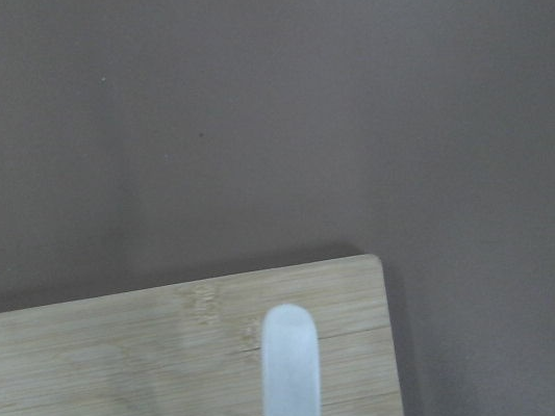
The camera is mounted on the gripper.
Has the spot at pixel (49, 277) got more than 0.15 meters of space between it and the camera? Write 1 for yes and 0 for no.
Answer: 1
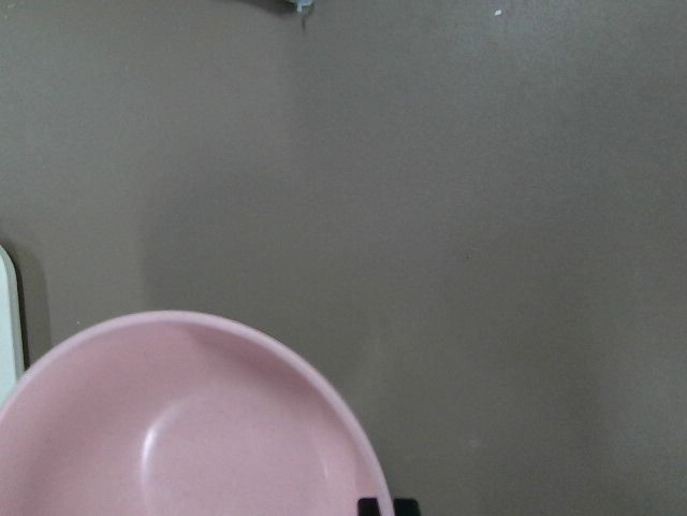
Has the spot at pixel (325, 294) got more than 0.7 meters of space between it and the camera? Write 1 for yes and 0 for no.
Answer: 0
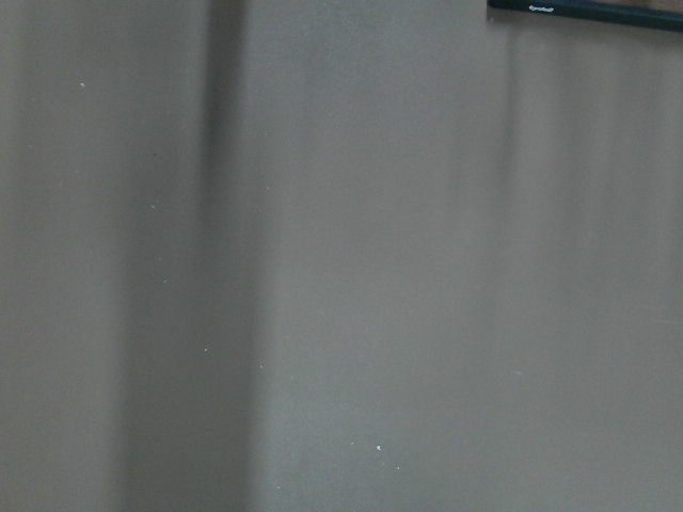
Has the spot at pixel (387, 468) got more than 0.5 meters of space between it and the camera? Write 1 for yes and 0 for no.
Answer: 0
